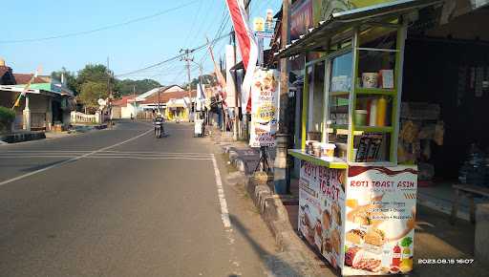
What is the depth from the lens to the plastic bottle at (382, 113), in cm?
444.1
